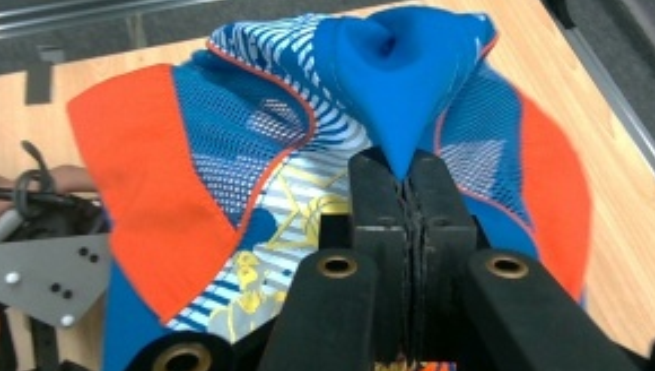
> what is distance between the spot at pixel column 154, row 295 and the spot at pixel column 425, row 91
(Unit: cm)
8.4
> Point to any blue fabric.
column 391, row 82
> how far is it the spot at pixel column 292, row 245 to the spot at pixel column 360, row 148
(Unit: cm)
2.9
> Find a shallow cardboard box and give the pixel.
Shallow cardboard box not found
